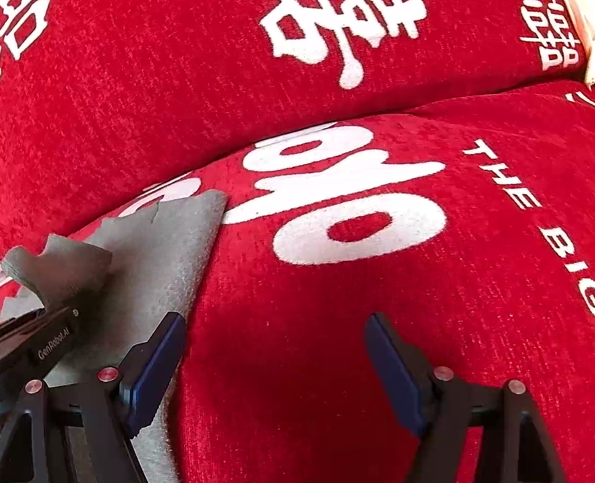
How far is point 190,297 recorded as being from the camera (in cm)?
18.1

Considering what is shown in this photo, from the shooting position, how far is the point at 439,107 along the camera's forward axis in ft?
0.929

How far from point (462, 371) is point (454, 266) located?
6.4 centimetres

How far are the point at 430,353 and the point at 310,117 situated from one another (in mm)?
266

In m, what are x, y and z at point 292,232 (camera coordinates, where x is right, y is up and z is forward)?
(-0.004, 0.007, 0.207)

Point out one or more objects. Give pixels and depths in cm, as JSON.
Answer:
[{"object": "garment", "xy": [161, 250], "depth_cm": 21.9}]

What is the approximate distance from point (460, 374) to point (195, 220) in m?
0.223

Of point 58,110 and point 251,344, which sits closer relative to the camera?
point 251,344

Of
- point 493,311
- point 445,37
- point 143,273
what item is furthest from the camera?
point 445,37

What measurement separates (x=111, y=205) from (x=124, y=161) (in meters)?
0.093

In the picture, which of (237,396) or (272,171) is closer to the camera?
(237,396)

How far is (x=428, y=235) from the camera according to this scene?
0.172 m

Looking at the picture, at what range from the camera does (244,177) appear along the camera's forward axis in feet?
0.936

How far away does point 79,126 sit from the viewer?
241 millimetres

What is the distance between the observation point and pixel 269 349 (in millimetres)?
149

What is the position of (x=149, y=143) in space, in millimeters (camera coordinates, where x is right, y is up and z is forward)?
(-167, 113, 280)

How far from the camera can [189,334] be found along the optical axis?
16.8 centimetres

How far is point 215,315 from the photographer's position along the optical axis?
0.174 m
